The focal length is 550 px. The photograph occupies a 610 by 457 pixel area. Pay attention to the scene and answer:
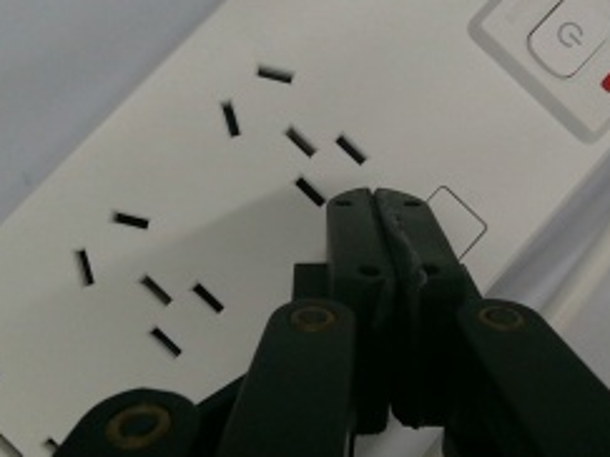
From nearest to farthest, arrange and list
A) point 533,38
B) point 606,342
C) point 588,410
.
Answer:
point 588,410 < point 533,38 < point 606,342

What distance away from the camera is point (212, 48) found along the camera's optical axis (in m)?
0.119

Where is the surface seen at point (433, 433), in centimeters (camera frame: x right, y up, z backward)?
(3.2, -5.0, -13.2)

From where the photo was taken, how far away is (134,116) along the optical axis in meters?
0.118

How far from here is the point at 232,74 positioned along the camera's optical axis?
119 mm

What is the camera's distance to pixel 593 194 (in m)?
0.138

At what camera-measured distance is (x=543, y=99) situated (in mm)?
116

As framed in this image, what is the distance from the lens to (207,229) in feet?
0.383

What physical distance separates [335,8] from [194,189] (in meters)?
0.050

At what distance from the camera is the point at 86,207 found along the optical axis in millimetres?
117

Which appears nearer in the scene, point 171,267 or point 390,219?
point 390,219

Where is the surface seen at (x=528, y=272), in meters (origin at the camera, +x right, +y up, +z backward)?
(0.058, -0.011, -0.137)

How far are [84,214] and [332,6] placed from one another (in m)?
0.069

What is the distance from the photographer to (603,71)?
0.380 ft

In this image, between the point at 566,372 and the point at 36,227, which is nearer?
the point at 566,372

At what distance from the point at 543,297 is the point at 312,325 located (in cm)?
8.8

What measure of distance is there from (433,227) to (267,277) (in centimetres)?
4.2

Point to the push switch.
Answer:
(563,36)
